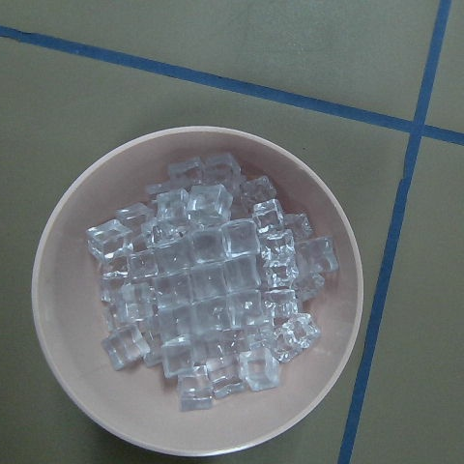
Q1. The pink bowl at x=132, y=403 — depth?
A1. 30.3cm.

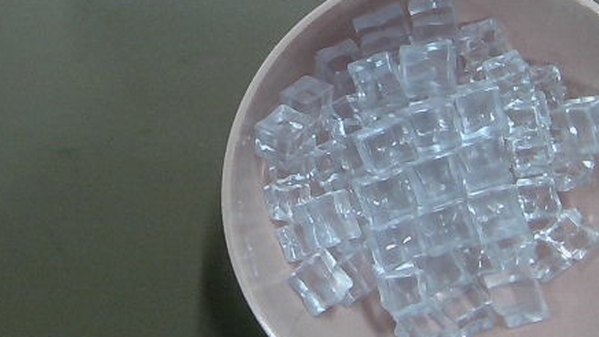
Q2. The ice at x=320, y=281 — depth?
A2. 32.3cm.

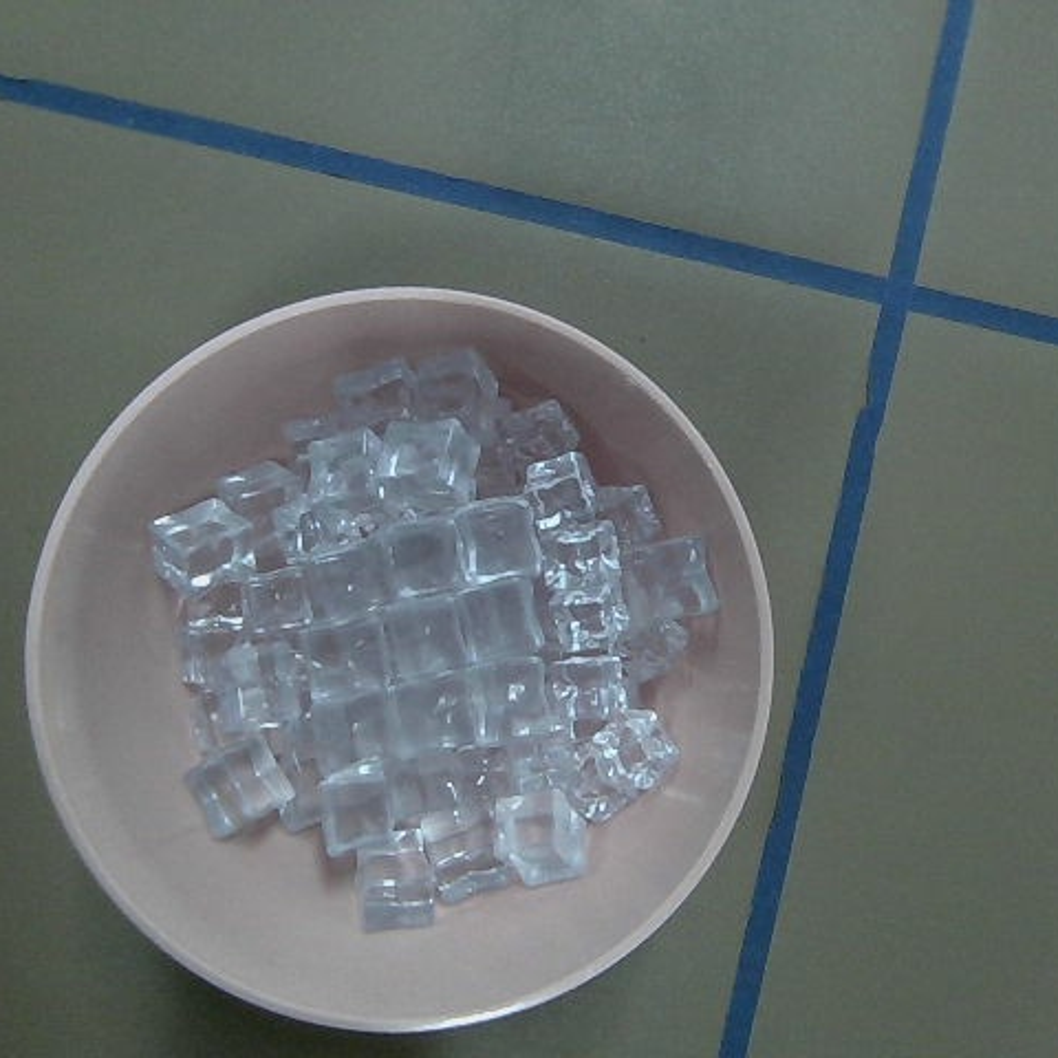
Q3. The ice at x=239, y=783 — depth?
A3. 32.4cm.

